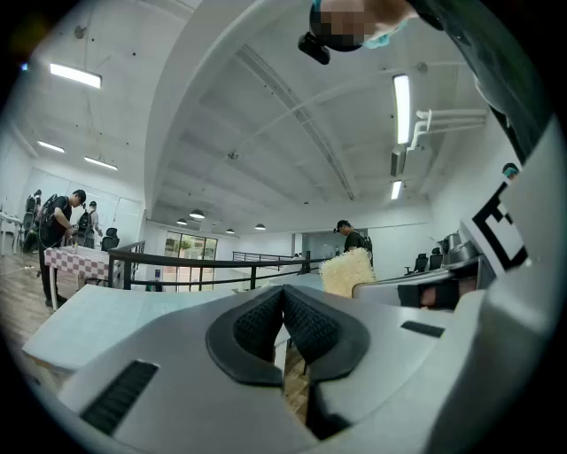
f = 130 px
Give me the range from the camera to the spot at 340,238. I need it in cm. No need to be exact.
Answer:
605cm
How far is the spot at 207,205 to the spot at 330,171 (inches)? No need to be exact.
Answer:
206in
